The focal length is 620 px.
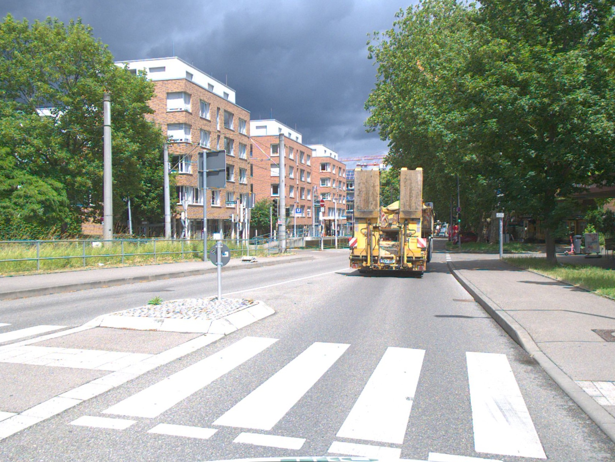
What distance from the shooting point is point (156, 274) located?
18.8 meters

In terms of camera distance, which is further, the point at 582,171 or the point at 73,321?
the point at 582,171

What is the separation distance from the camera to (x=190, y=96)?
5880cm

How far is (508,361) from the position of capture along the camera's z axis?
761cm

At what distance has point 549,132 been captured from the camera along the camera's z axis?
22.8 metres

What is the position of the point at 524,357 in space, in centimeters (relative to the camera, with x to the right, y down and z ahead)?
(273, 151, 787)

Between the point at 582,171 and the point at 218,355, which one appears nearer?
the point at 218,355

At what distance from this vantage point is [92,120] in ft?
119

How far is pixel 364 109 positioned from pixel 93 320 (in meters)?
47.4

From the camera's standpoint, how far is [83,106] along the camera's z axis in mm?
35493

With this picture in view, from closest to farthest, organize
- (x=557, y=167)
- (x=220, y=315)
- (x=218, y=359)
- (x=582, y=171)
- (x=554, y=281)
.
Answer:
(x=218, y=359)
(x=220, y=315)
(x=554, y=281)
(x=582, y=171)
(x=557, y=167)

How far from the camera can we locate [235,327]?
9315 mm

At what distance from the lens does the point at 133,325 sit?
935cm

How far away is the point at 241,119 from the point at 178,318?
2551 inches

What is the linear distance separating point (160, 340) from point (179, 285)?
883 cm

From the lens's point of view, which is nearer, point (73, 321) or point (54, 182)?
point (73, 321)

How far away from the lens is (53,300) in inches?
527

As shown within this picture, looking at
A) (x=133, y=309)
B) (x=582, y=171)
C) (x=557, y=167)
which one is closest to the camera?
(x=133, y=309)

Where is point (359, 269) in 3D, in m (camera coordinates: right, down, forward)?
(1.76, 1.24, 20.94)

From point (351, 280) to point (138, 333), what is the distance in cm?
1118

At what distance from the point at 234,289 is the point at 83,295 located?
3.77m

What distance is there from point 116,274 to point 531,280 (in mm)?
11944

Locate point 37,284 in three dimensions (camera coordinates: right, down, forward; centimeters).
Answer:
(-660, 125, 1505)
